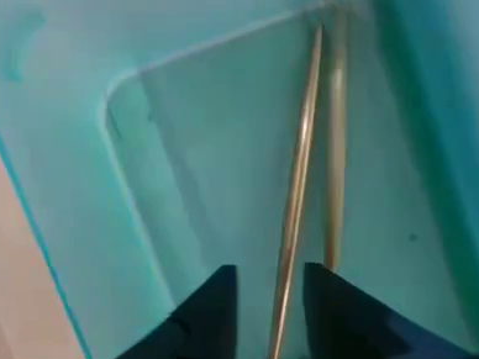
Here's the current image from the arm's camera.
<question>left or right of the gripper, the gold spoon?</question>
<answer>That's right.</answer>
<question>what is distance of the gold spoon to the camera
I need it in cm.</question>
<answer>Depth: 16.1 cm.</answer>
